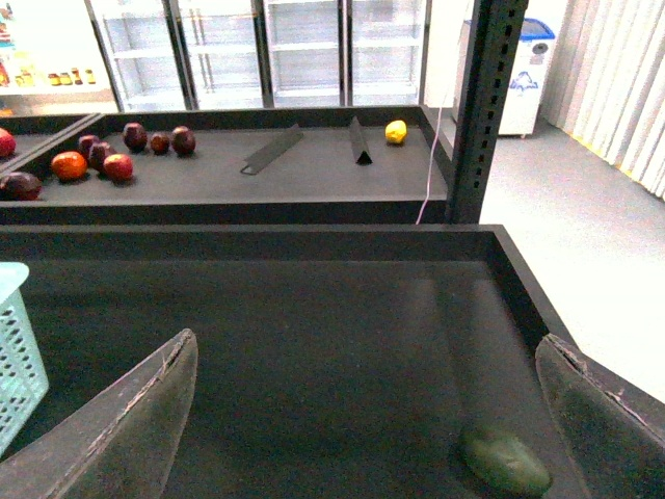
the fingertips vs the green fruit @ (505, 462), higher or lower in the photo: Higher
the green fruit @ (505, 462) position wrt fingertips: Right by 173 mm, down by 335 mm and forward by 189 mm
